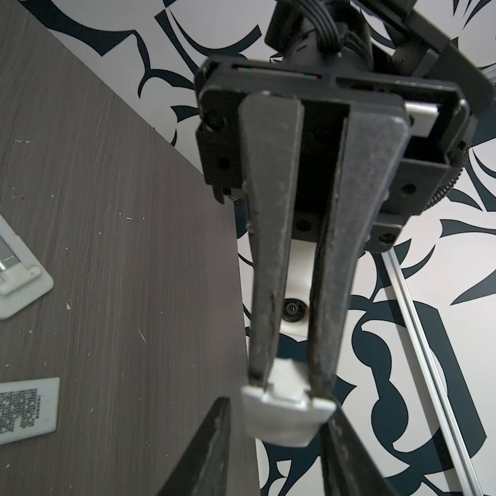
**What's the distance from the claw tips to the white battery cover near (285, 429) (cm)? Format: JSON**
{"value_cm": 1.7}

